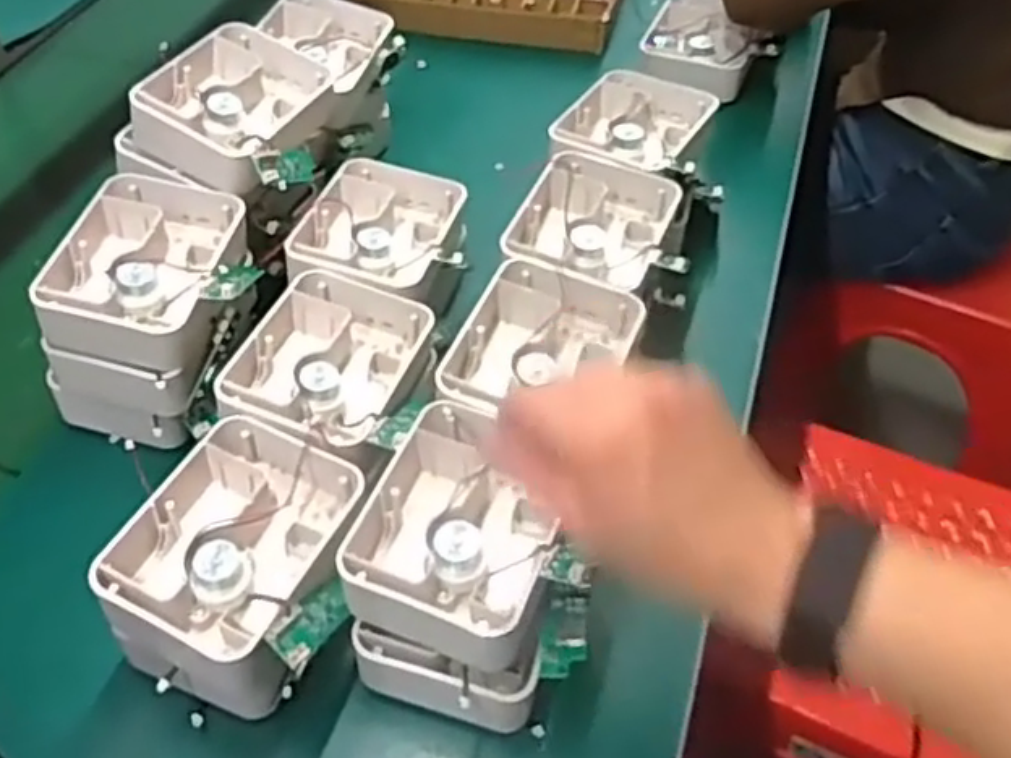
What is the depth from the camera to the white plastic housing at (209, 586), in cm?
55.3
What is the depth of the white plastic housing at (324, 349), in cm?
62.9
